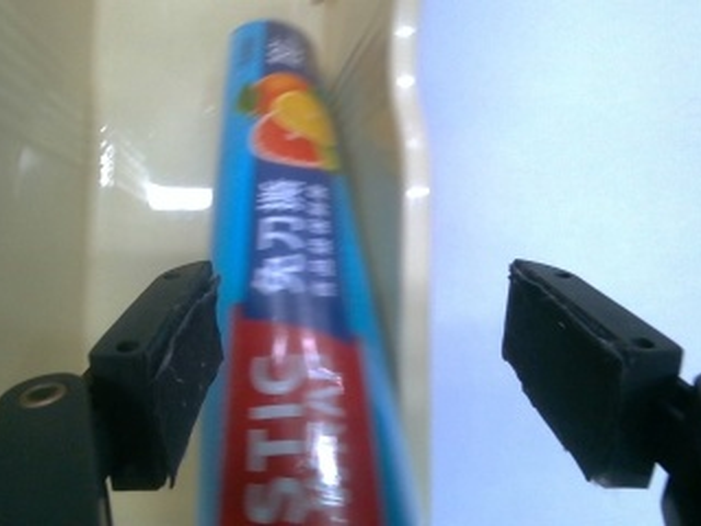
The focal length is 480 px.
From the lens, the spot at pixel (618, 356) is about 0.070m away.
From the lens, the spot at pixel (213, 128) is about 0.288m away.
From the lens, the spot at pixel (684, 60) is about 0.343m away.
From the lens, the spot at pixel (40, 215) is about 0.228m away.
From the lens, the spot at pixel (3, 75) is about 0.198m away.
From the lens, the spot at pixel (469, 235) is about 0.317m away.
